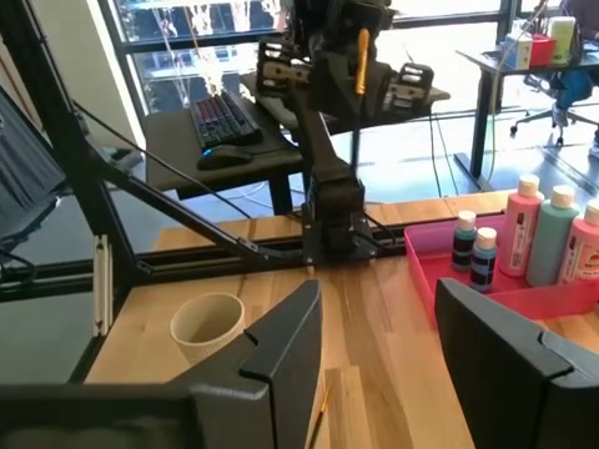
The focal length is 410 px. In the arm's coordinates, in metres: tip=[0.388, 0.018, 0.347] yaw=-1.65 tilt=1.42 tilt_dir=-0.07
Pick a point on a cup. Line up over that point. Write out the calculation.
Cup: pixel (207, 323)
Going straight down, the gripper lands: below the image
Offset right in the image ~ -0.205 m
Offset up in the image ~ 0.283 m
Image right, in the arm's axes = (cos(yaw), sin(yaw)) = (cos(-1.65), sin(-1.65)) = (-0.079, -0.997)
Image up, in the arm's axes = (-sin(yaw), cos(yaw)) = (0.997, -0.079)
Move = offset right * image right + offset up * image up = -0.205 * (-0.079, -0.997) + 0.283 * (0.997, -0.079) = (0.298, 0.182) m
Goal = tip + move = (0.388, 0.018) + (0.298, 0.182) = (0.686, 0.200) m
Length of the move = sqrt(0.298**2 + 0.182**2) = 0.349 m
Lined up already (within 0.02 m)? 0.349 >= 0.02, so no
